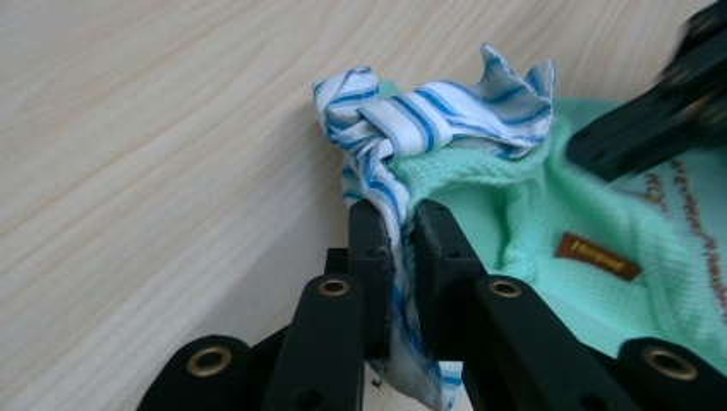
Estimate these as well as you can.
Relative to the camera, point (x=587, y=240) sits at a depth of 16.2 centimeters.
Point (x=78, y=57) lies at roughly 18.5 centimeters from the camera.
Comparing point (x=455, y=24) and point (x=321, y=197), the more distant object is point (x=455, y=24).
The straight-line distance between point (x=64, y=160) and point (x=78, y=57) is 6.2 centimeters.
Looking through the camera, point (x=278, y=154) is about 17.4 centimeters away.
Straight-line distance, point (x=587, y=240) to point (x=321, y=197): 11.8 centimeters.
